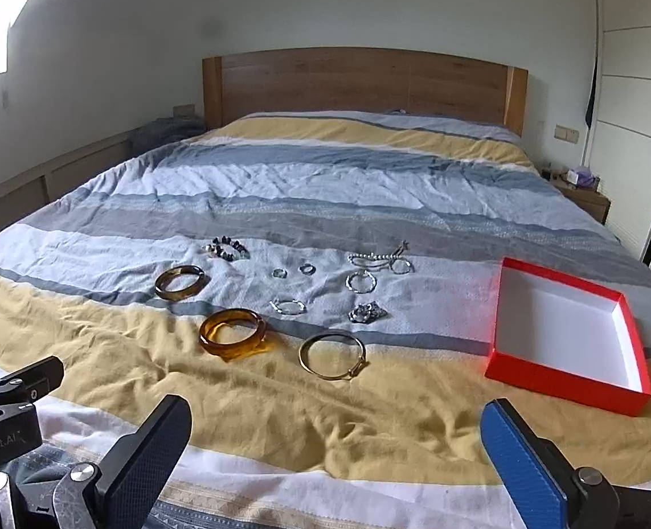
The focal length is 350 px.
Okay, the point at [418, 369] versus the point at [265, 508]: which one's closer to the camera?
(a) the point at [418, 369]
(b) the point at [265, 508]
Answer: b
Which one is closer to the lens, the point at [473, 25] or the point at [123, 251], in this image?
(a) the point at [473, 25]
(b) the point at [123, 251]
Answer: b
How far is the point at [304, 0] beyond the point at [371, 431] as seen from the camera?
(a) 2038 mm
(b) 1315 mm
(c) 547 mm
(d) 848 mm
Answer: b
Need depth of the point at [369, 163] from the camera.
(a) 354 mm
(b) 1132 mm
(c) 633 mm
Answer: b
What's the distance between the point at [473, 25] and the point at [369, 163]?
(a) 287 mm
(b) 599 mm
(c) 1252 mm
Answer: c
